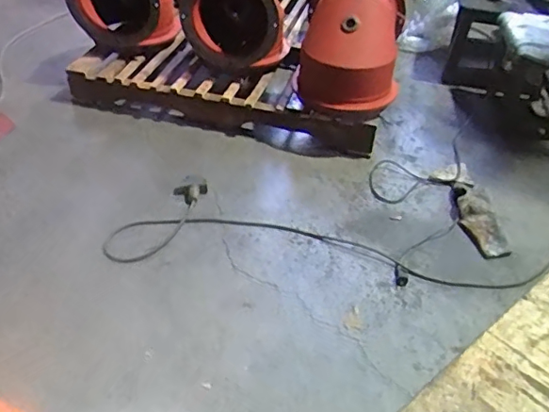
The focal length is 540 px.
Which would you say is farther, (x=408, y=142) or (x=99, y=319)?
(x=408, y=142)

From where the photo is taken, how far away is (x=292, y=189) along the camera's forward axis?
1.616m

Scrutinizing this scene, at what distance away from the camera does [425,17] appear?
2.084 metres

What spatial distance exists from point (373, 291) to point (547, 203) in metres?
0.650

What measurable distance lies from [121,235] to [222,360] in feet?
1.595

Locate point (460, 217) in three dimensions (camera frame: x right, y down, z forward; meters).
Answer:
(0.504, 0.030, 1.464)

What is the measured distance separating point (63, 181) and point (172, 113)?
458 millimetres

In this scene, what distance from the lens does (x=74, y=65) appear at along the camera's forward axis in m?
2.093

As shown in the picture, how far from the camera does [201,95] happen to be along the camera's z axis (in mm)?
1918

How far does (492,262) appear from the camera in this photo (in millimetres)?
1343

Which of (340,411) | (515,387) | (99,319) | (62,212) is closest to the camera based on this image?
(515,387)

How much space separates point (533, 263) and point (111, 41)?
1.699m

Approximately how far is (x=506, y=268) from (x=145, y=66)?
143.2cm

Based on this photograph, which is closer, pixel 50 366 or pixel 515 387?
pixel 515 387

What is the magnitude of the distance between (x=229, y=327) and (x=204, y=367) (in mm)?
119

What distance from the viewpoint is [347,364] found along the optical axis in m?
1.186

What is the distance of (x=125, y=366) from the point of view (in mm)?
1195

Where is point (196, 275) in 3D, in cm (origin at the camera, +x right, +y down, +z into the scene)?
(-19.9, 17.8, 139.4)

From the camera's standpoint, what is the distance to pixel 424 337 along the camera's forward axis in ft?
4.034

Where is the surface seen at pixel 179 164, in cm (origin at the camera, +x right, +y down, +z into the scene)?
(-30.2, -13.2, 173.6)

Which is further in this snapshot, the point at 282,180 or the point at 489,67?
the point at 489,67

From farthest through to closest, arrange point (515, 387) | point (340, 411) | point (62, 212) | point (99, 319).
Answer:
1. point (62, 212)
2. point (99, 319)
3. point (340, 411)
4. point (515, 387)

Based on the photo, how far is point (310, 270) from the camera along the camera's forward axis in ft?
4.583
